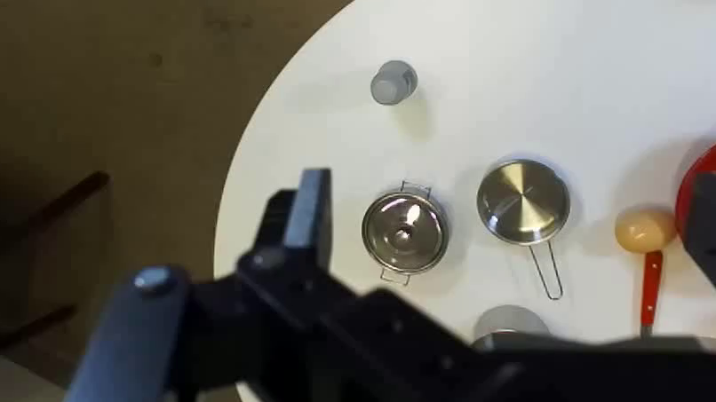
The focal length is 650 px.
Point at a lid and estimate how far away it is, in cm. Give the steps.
Position in the image: (405, 221)
Edges: (362, 221), (446, 242)
Span in pixels = sqrt((446 - 362)^2 + (242 - 221)^2) = 87 px
Actual span: about 10.0 cm
Distance = focal length * actual span / span in pixels = 650 * 10.0 / 87 = 74.7 cm
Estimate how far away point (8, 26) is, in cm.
189.1
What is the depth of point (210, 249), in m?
1.866
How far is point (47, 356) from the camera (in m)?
2.119
